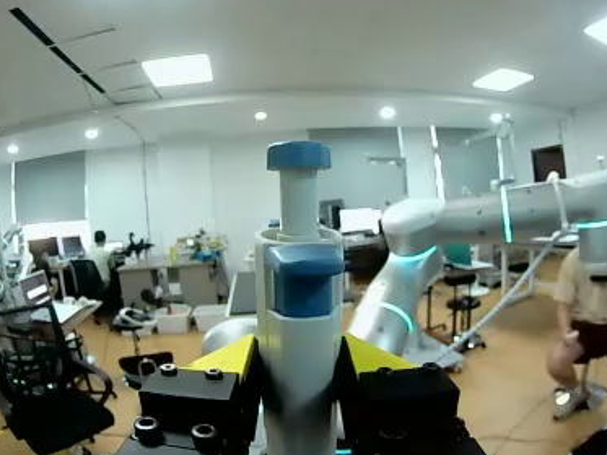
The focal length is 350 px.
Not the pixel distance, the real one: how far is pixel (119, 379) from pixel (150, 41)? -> about 107.3 inches
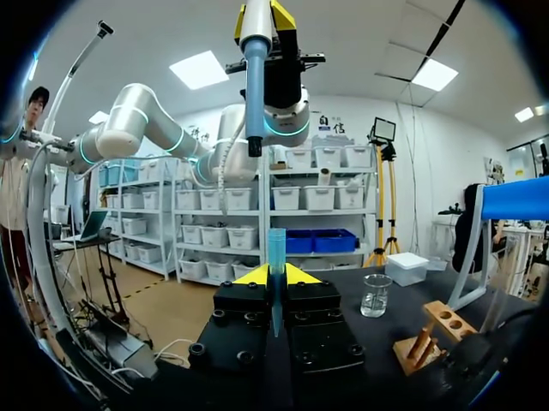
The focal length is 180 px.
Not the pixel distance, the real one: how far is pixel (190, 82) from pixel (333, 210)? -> about 92.0 inches
